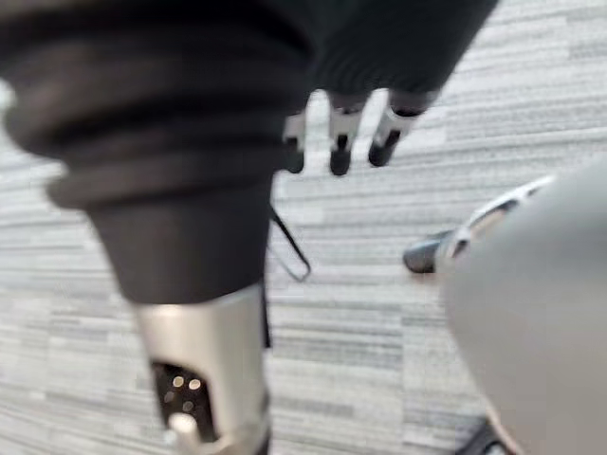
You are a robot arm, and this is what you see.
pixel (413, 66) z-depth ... 8 cm
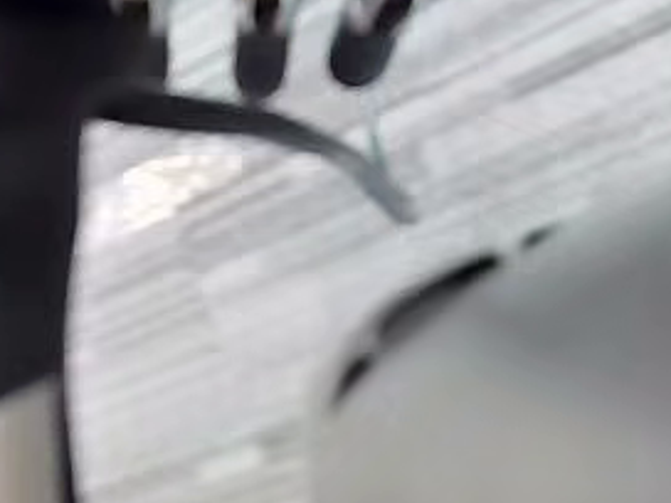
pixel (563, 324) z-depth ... 8 cm
